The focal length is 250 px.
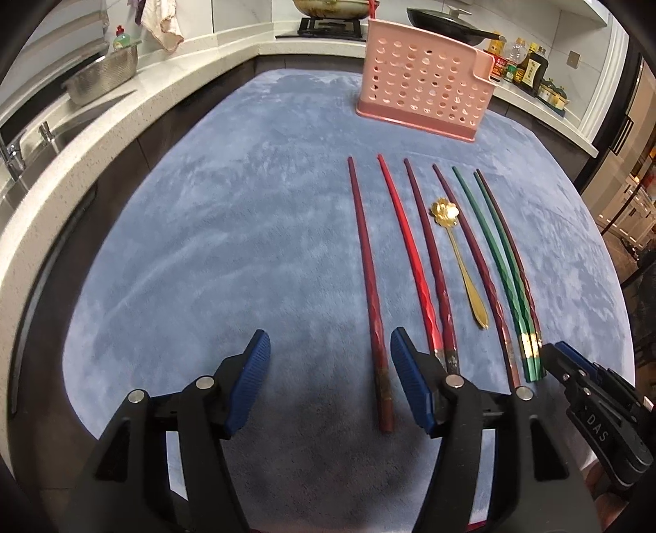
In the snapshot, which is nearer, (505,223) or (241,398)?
(241,398)

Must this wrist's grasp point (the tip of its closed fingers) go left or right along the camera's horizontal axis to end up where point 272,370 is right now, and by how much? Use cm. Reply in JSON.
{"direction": "left", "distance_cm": 3.3}

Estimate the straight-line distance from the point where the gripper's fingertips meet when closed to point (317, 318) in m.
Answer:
0.025

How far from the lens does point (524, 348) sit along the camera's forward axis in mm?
142

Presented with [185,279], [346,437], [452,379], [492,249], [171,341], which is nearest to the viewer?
[452,379]

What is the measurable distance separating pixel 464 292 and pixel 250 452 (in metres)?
0.180

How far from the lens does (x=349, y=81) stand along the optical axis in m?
0.394

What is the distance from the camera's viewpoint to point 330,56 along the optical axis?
1.705 feet

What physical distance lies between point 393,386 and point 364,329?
4.0 centimetres

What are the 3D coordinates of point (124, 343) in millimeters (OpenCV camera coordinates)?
(-149, 57, 132)

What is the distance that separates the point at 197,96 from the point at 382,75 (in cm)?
33.8

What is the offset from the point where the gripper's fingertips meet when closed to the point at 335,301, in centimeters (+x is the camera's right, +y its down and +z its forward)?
(0.4, -1.2, 3.1)

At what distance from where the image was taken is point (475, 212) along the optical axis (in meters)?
0.215

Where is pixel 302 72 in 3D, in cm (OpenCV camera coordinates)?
(-5.5, -41.0, 41.8)

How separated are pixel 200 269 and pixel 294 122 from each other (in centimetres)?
22.2

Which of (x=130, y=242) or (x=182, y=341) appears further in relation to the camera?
(x=130, y=242)

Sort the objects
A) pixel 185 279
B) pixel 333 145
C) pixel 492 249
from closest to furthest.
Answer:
pixel 185 279 < pixel 492 249 < pixel 333 145

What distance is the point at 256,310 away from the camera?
0.507ft

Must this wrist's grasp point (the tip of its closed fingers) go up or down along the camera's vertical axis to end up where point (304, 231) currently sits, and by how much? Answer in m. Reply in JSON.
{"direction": "up", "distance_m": 0.061}

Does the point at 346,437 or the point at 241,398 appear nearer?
the point at 241,398

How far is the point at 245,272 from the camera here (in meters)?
0.168

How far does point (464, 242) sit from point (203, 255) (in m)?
0.212

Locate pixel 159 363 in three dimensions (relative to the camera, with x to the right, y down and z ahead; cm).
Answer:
(-11.1, 6.5, 13.0)

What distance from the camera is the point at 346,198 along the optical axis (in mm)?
210

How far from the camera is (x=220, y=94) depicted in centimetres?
42.1

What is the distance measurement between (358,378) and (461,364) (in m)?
0.070

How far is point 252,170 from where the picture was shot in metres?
0.225
